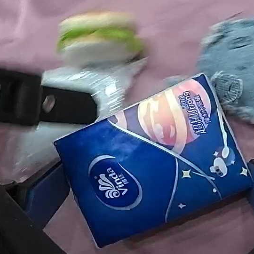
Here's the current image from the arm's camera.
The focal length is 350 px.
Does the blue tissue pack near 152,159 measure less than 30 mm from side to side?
No.
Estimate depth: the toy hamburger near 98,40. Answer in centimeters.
20
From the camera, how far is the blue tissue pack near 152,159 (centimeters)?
12
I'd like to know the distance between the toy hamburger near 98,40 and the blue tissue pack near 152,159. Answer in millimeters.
92
